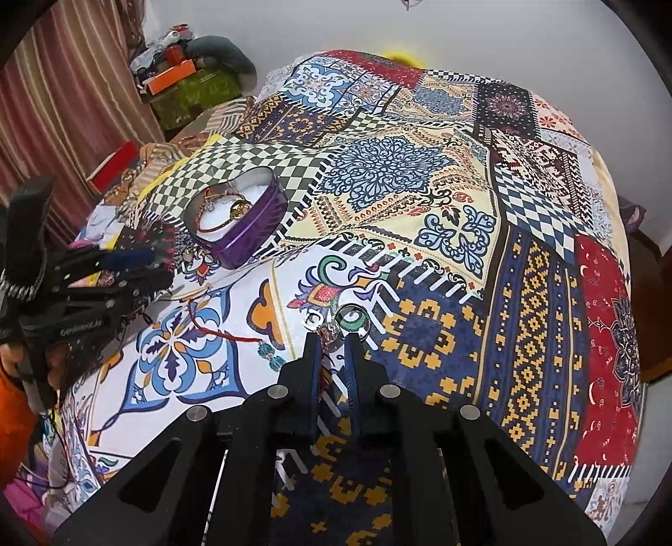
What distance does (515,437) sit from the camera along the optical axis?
88mm

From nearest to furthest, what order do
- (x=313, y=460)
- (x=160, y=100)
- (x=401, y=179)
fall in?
(x=313, y=460)
(x=401, y=179)
(x=160, y=100)

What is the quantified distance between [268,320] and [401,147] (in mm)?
234

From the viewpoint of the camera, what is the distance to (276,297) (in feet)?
0.48

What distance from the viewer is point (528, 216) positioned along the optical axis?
0.17m

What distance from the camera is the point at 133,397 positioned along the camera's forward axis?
0.11m

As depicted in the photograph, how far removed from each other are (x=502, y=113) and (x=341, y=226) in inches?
20.06

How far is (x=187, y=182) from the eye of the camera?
29.1 centimetres

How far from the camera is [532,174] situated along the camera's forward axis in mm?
247

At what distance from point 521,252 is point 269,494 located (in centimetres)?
20.0

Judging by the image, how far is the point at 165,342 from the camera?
13.7cm

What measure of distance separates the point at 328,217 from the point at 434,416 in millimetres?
182

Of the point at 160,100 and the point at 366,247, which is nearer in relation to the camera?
the point at 366,247

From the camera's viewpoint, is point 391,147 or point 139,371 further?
point 391,147

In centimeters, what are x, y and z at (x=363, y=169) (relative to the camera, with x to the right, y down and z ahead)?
(3.5, -10.5, 23.4)

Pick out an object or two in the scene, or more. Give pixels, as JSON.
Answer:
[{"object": "silver bracelet", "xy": [353, 319]}]

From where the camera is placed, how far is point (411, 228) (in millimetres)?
160

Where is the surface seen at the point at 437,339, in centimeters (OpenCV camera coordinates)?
(5.8, 3.2, 12.5)
